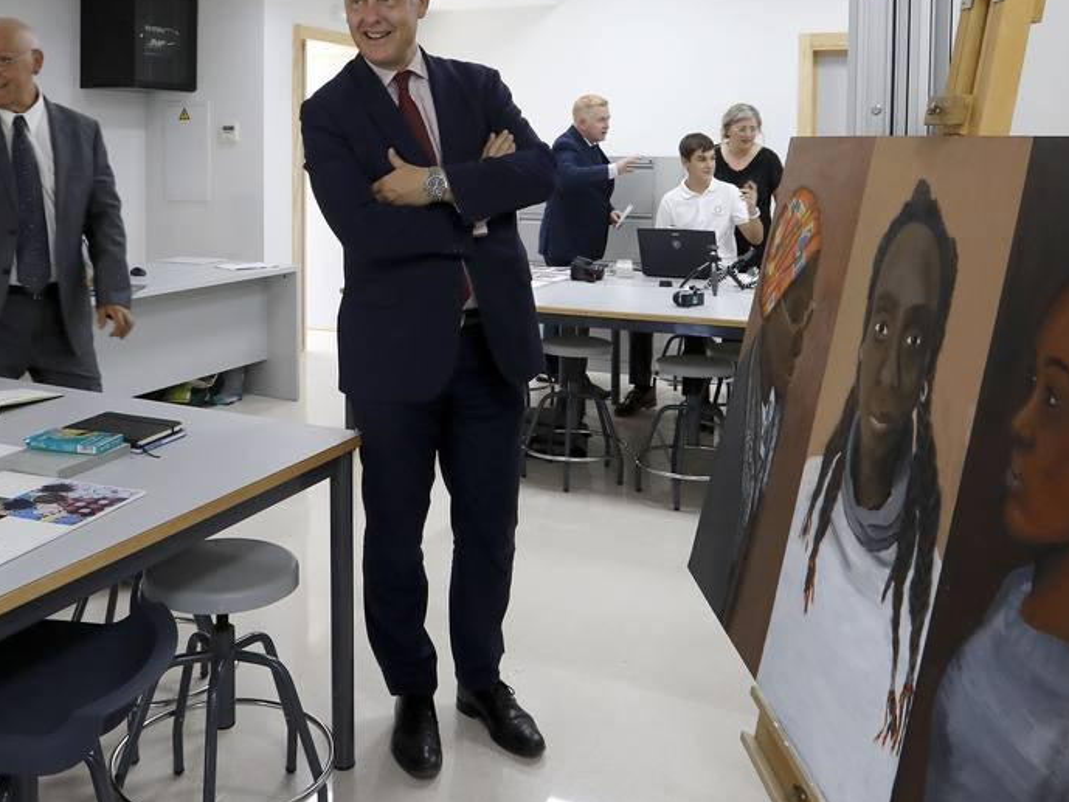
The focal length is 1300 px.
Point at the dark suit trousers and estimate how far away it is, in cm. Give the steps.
Position in the image: (472, 518)
Endpoints: (424, 692), (469, 323)
Span in pixels = √((469 - 424)² + (692 - 323)²) = 372 px
True span ≈ 67.8 cm
Distance = focal length × true span / span in pixels = 1300 × 67.8 / 372 = 236.9 cm
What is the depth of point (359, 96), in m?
2.315
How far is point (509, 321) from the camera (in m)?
2.304
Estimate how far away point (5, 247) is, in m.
3.150
